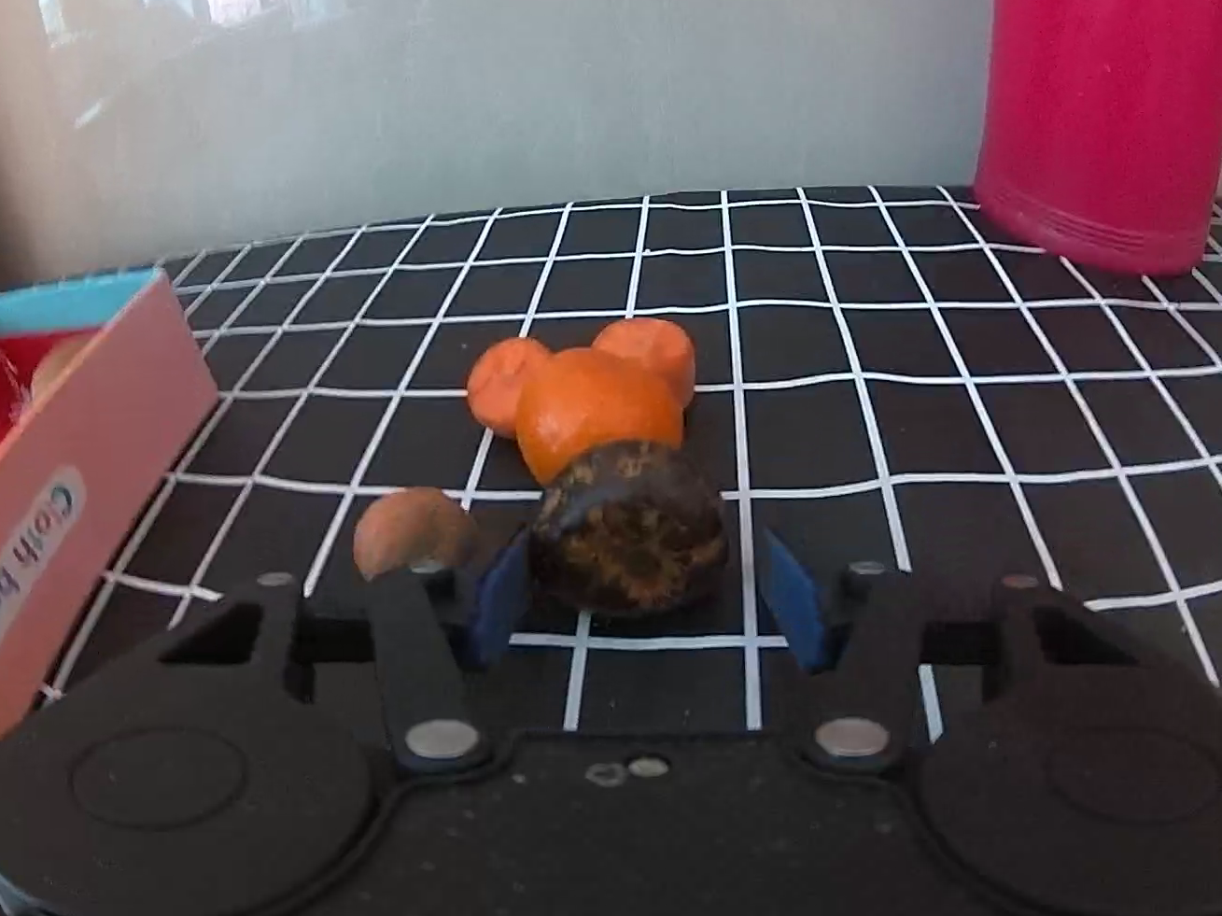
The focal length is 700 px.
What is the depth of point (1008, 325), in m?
0.239
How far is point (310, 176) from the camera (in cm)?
39.2
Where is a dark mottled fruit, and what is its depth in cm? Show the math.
Position in the image: (626, 538)
Edge pixels: (532, 528), (723, 528)
Size in pixels = 723 - 532 = 191 px
Actual size ≈ 4.1 cm
Distance from the camera = focal length × actual size / size in pixels = 700 × 4.1 / 191 = 15.0 cm
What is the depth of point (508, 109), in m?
0.367
